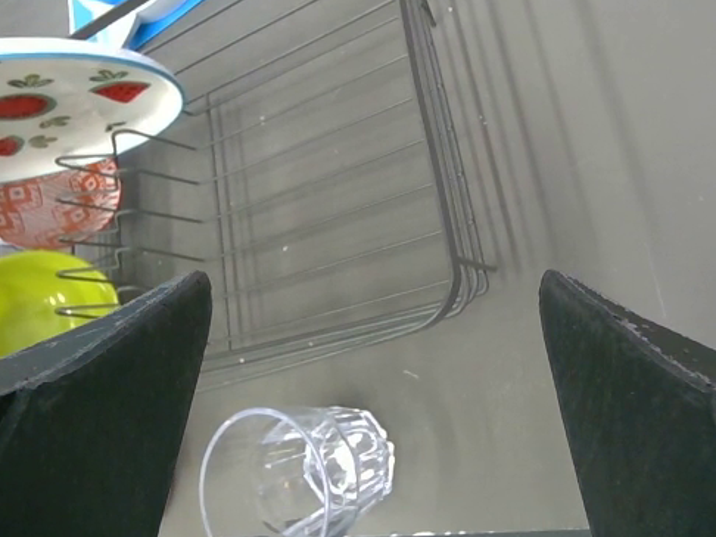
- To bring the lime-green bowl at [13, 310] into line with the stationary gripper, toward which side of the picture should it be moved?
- right
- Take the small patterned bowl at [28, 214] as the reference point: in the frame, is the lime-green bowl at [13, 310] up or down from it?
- down
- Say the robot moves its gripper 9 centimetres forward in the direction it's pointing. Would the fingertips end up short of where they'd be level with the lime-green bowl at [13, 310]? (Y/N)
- Y
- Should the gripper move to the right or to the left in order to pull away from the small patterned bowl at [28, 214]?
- right
